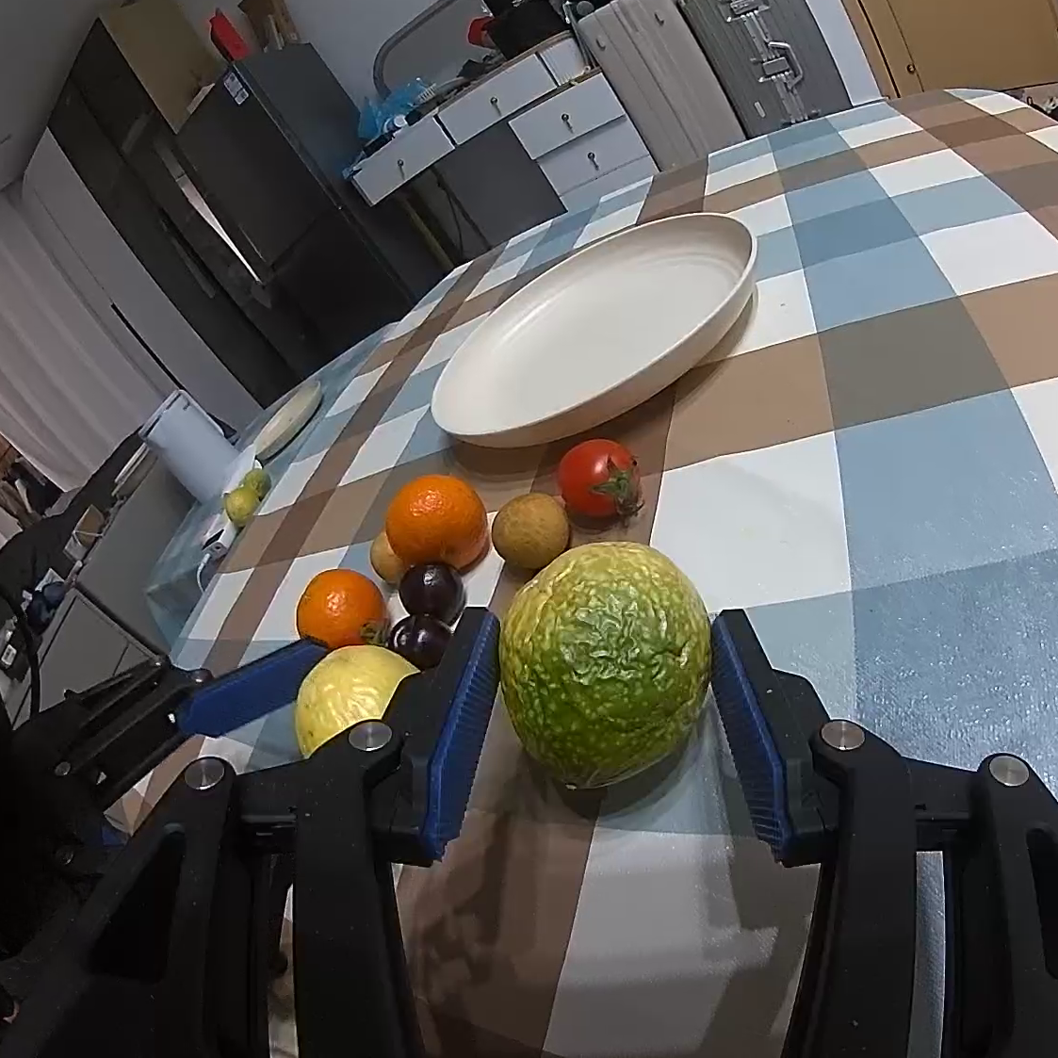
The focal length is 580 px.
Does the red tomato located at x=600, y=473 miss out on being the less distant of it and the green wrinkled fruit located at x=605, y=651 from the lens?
Yes.

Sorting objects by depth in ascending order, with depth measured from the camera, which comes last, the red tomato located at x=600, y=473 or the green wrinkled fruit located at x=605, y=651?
The red tomato.

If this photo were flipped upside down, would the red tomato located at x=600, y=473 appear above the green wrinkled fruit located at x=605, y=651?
No.

